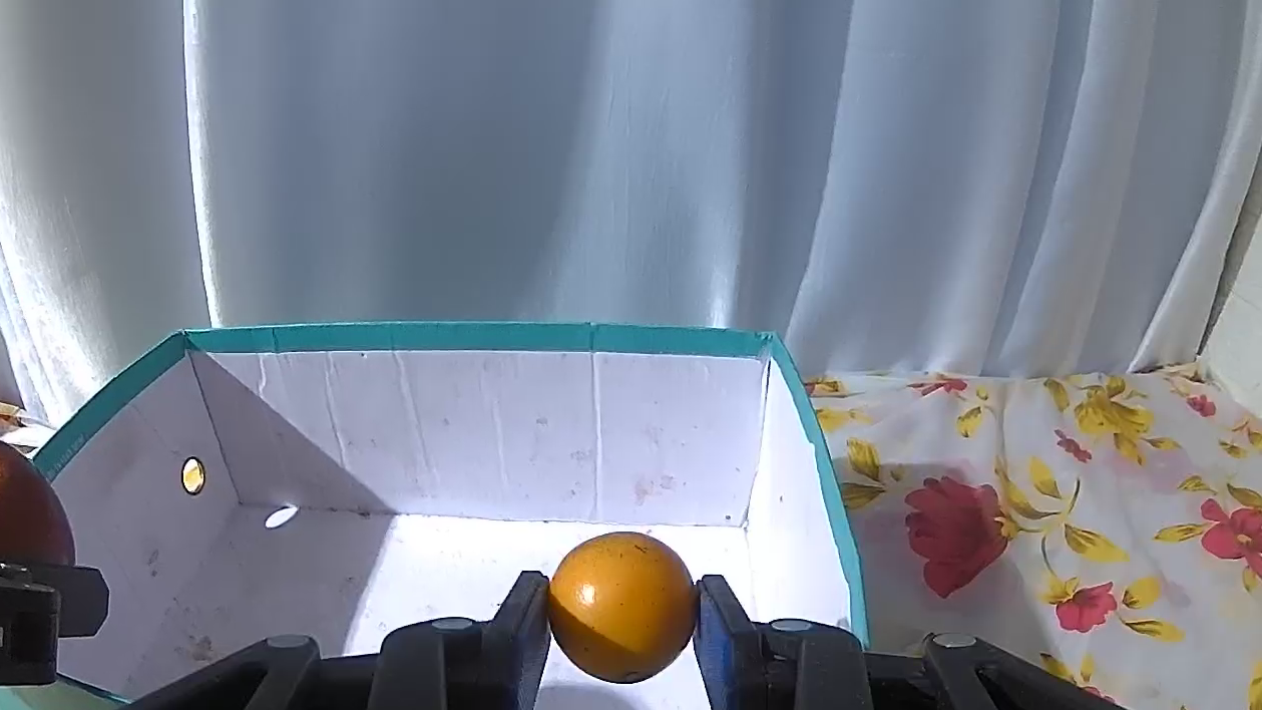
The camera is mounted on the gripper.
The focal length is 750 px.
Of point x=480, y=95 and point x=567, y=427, point x=567, y=427 is lower.
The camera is 9.5 inches above the work surface.
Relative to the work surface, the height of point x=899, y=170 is 5.7 inches.
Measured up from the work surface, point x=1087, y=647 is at 0.0 inches.
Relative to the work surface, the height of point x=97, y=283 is 4.5 inches.
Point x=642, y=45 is 8.3 inches above the work surface.
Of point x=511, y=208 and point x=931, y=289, point x=511, y=208 is higher.
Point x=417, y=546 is 0.0 inches above the work surface.
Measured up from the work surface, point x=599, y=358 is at 3.5 inches.
